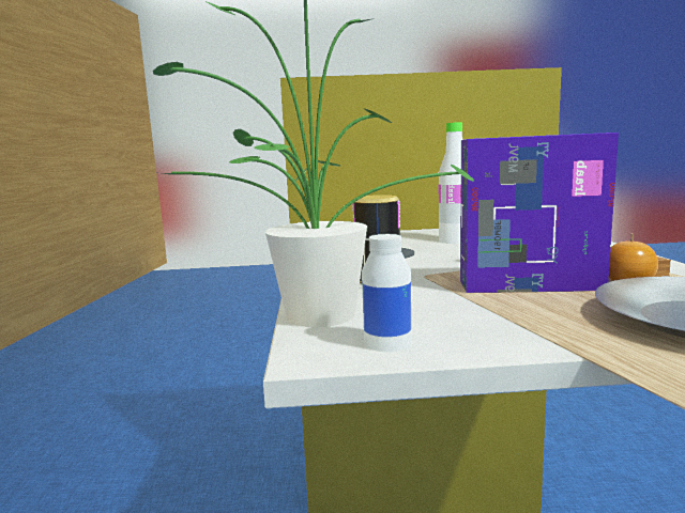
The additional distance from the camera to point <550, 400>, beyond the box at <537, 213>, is 1.587 m.
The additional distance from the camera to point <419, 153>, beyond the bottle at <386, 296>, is 0.669 m.
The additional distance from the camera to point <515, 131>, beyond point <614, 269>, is 0.502 m.
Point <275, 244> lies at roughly 0.532 m from the camera.
